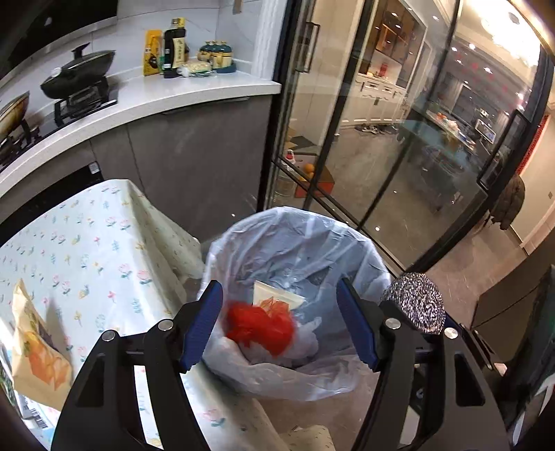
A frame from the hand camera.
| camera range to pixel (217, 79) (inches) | 23.8 |
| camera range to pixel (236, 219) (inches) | 43.0 |
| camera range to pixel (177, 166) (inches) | 25.4 |
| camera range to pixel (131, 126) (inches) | 17.4 |
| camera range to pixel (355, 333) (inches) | 3.3 |
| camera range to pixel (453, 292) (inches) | 45.7 |
